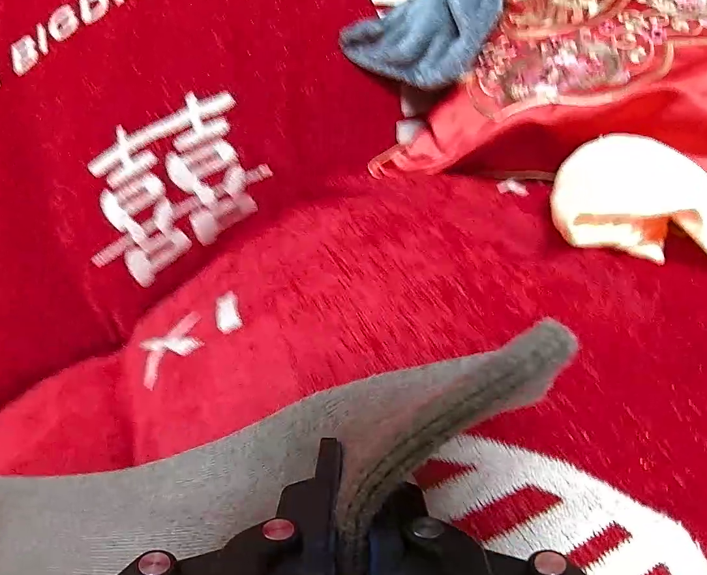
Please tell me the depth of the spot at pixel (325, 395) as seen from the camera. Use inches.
around 6.0 inches

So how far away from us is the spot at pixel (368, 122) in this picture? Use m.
around 0.415 metres

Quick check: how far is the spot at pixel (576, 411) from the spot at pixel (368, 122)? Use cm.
around 36.8 centimetres

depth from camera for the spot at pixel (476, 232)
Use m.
around 0.256 metres

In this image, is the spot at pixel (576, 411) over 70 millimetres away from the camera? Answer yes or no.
yes

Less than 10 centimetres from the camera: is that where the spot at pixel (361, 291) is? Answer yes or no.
no

